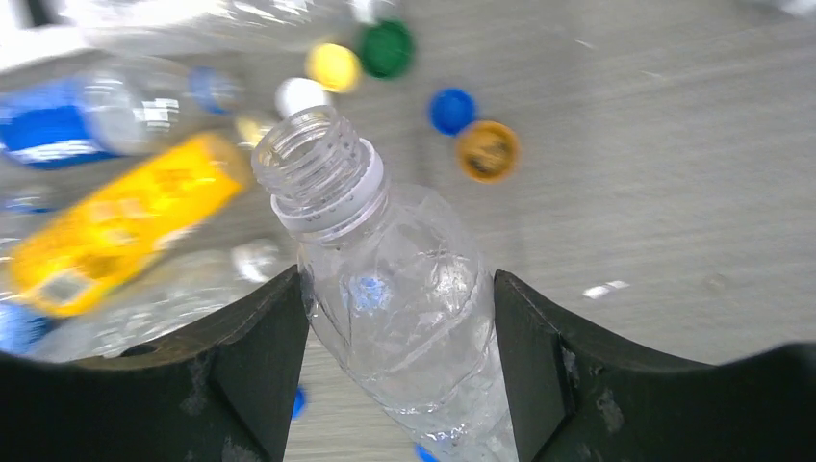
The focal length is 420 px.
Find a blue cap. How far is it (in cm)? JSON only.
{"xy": [451, 110], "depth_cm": 28.0}
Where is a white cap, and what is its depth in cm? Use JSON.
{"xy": [301, 95], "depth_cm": 28.6}
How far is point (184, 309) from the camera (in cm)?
30.4
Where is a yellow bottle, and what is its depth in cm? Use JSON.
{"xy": [100, 243], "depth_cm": 27.5}
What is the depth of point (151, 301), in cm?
29.8
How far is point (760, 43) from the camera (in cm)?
25.3
